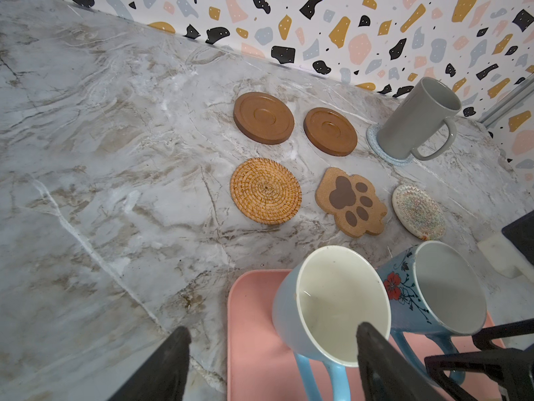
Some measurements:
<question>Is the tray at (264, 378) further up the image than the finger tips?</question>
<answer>no</answer>
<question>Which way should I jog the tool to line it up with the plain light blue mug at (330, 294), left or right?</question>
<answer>right</answer>
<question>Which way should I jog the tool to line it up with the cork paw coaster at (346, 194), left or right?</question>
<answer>right</answer>
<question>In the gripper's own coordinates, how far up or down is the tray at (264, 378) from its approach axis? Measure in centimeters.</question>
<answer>down: 15.3</answer>
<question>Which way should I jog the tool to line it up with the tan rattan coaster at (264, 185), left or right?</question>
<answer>left</answer>
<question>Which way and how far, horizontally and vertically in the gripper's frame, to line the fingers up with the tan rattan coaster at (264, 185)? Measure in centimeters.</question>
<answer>left: 1.2; down: 3.2</answer>
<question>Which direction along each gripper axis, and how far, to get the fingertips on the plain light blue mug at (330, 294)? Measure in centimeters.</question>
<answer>right: 6.2; down: 9.6; forward: 11.3</answer>
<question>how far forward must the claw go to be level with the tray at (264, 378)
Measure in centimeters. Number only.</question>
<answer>6.6</answer>
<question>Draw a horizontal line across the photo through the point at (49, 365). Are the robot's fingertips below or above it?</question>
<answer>above</answer>
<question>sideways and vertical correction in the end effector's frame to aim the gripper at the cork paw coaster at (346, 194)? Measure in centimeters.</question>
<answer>right: 12.0; down: 5.8</answer>
